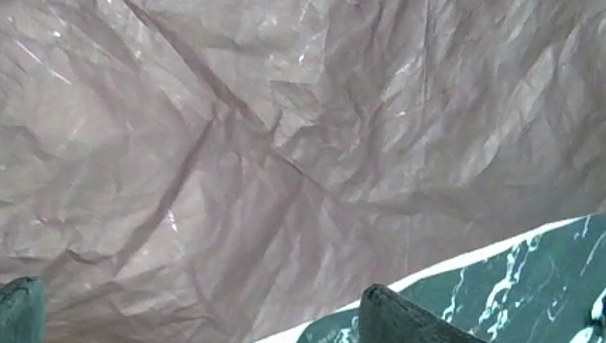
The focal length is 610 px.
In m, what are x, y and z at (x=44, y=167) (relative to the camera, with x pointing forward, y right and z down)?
(0.225, -0.100, -0.002)

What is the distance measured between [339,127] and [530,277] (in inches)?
8.74

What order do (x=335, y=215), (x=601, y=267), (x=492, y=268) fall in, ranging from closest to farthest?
(x=335, y=215) < (x=492, y=268) < (x=601, y=267)

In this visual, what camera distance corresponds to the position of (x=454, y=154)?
0.342m

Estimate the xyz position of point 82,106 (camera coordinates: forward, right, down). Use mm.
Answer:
(225, -84, -25)

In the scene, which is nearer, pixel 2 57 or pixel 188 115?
pixel 2 57

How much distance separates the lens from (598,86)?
385mm

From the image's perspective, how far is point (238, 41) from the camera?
0.251 m

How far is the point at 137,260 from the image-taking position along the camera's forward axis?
26.4 cm

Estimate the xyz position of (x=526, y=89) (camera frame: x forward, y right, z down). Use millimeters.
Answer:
(357, 119, -43)

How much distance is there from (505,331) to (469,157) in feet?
0.562

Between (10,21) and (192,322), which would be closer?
(10,21)

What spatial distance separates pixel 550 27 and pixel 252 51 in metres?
0.179

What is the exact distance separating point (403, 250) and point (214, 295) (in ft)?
0.375

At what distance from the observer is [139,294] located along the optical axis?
270mm

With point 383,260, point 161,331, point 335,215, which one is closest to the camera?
point 161,331

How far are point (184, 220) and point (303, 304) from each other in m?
0.089

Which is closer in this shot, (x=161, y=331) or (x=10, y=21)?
(x=10, y=21)

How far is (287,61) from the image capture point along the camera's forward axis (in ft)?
0.879

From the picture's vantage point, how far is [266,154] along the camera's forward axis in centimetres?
28.0

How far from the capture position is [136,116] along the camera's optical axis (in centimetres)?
23.8

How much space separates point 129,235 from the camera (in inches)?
10.12
